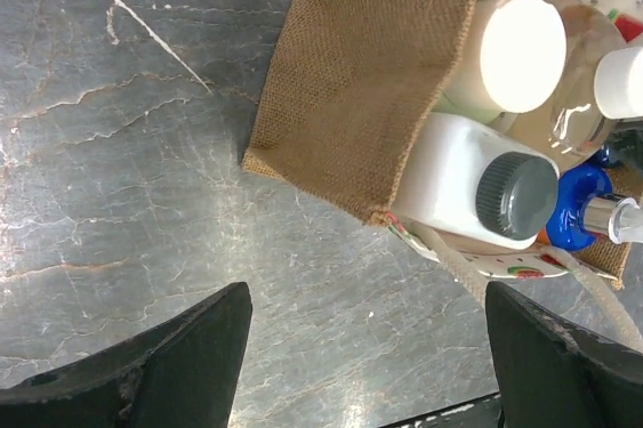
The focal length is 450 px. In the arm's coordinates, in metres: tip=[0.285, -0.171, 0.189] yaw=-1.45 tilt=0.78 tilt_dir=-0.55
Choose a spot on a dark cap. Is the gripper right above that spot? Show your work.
Dark cap: at (519, 185)
Going straight down, the gripper lands at: (225, 195)
Gap right in the image: about 0.068 m
Gap up in the image: about 0.029 m
Image right, in the arm's axes = (cos(yaw), sin(yaw)) = (cos(-1.45), sin(-1.45)) = (0.121, -0.993)
Image up, in the arm's axes = (-sin(yaw), cos(yaw)) = (0.993, 0.121)
Move = gap right * image right + gap up * image up = 0.068 * (0.121, -0.993) + 0.029 * (0.993, 0.121) = (0.037, -0.064) m
Goal = tip + move = (0.285, -0.171) + (0.037, -0.064) = (0.322, -0.235) m
Length of the move = sqrt(0.037^2 + (-0.064)^2) = 0.074 m
Lined up (within 0.02 m)? 0.074 >= 0.02, so no
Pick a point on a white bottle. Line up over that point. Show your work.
White bottle: at (475, 185)
Going straight down, the gripper lands at: (225, 195)
Gap right in the image: about 0.058 m
Gap up in the image: about 0.027 m
Image right, in the arm's axes = (cos(yaw), sin(yaw)) = (cos(-1.45), sin(-1.45)) = (0.121, -0.993)
Image up, in the arm's axes = (-sin(yaw), cos(yaw)) = (0.993, 0.121)
Move = gap right * image right + gap up * image up = 0.058 * (0.121, -0.993) + 0.027 * (0.993, 0.121) = (0.034, -0.054) m
Goal = tip + move = (0.285, -0.171) + (0.034, -0.054) = (0.319, -0.225) m
Length of the move = sqrt(0.034^2 + (-0.054)^2) = 0.064 m
Lined up to begin with (within 0.02 m)? 0.064 >= 0.02, so no
